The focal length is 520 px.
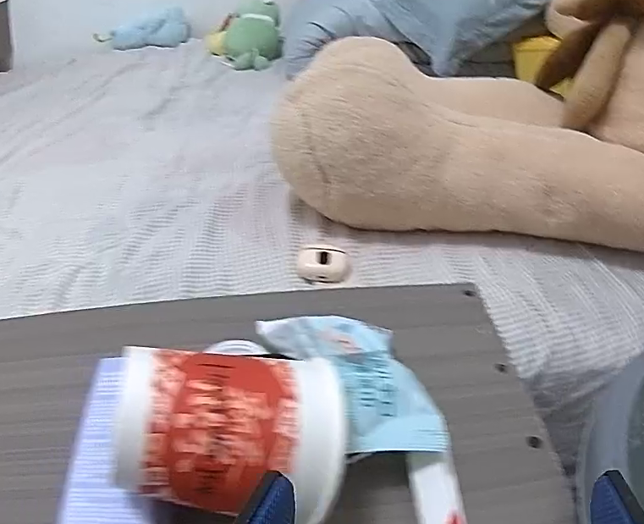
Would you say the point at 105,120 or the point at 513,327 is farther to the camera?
the point at 105,120

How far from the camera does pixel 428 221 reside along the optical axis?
565mm

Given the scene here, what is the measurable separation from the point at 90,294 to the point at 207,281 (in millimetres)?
130

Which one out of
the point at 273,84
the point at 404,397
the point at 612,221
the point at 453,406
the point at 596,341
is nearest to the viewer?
the point at 404,397

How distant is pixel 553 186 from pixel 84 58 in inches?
58.23

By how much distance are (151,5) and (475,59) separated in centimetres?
114.3

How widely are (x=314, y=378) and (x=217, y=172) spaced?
0.582 meters

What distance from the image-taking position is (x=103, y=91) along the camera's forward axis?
111.2 cm

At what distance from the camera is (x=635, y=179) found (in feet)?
1.683

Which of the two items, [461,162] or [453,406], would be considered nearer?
[453,406]

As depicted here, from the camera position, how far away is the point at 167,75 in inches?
46.94

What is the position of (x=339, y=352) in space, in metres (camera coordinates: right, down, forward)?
(0.008, 0.043, 0.247)

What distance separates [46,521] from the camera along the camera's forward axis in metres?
0.206

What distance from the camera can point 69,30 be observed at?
59.89 inches

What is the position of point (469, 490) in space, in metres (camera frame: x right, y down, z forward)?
(0.067, 0.106, 0.219)

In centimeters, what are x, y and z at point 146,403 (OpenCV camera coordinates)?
(-6.0, 4.3, 16.2)

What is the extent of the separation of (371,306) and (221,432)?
0.178m

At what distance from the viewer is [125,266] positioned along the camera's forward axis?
544 millimetres

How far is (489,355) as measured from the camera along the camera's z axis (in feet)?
0.960

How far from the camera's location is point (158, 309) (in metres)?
0.329

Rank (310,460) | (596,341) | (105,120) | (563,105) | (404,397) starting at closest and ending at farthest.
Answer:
(310,460) → (404,397) → (596,341) → (563,105) → (105,120)

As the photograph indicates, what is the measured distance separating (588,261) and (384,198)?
257mm

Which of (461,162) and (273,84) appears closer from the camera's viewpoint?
(461,162)
